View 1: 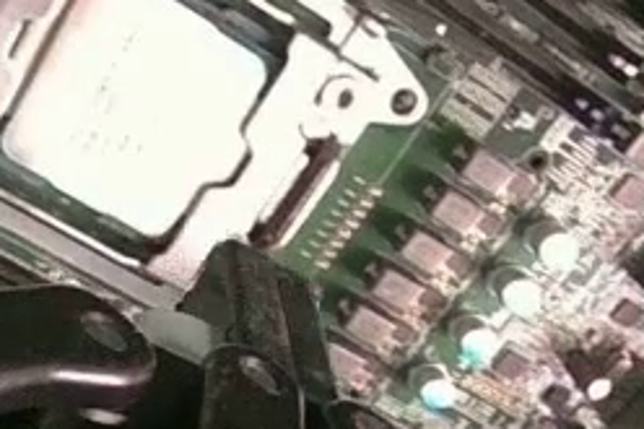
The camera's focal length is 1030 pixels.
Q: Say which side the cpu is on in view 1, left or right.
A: Left
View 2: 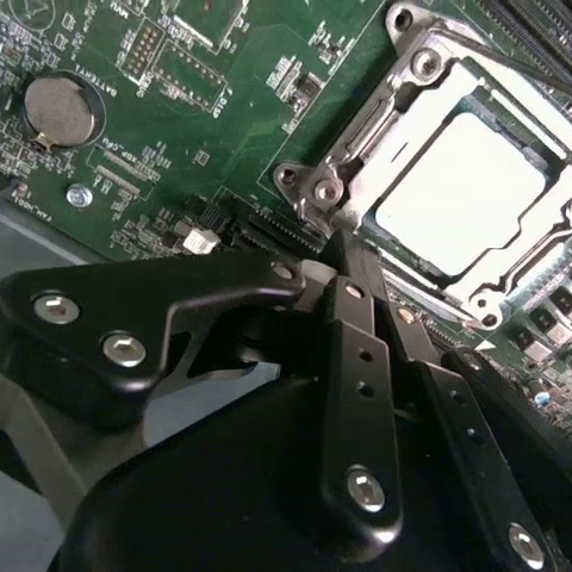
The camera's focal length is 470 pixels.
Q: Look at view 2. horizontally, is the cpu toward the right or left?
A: Right
